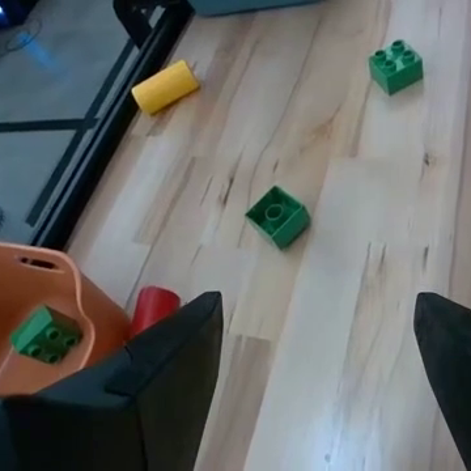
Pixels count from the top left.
How far should the end effector advance along its axis to be level with the small green plastic brick @ [395, 63]? In centimetres, please. A rough figure will do. Answer: approx. 27 cm
What's the offset between my fingertips and the green block @ [43, 338], per axis of my own frame? In centimetres, please. A rough figure will do. Answer: left: 18 cm, down: 11 cm and forward: 16 cm
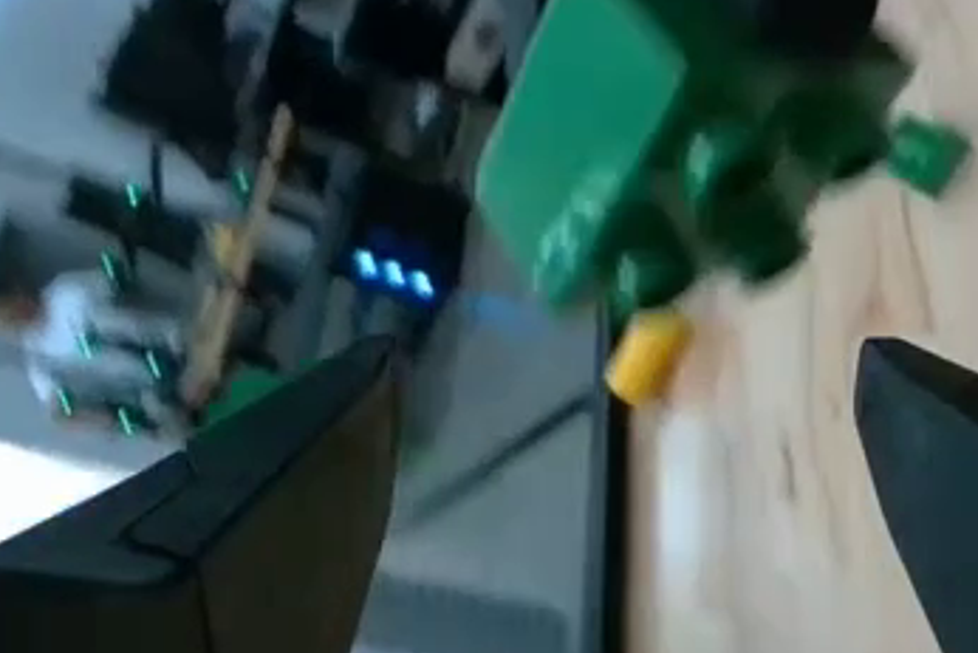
What's the offset between my fingertips and the green block @ [671, 142], per axis of my own frame? In centimetres, please. A rough figure will do. Answer: right: 0 cm, up: 3 cm and back: 1 cm
